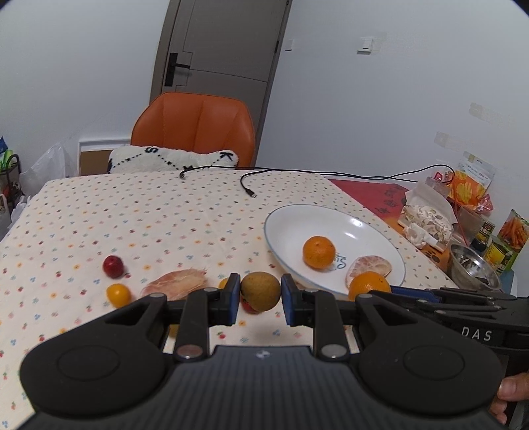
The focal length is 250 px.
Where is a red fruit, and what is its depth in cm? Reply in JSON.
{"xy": [113, 266], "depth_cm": 22.9}
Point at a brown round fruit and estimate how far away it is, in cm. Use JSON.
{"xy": [260, 290], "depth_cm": 13.8}
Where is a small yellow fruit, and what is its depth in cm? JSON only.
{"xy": [118, 294], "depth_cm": 19.9}
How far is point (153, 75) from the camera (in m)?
1.30
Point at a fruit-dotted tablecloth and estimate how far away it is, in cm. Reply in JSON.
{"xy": [132, 212], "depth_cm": 35.3}
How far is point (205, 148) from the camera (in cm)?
93.3
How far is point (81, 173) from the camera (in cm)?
128.9
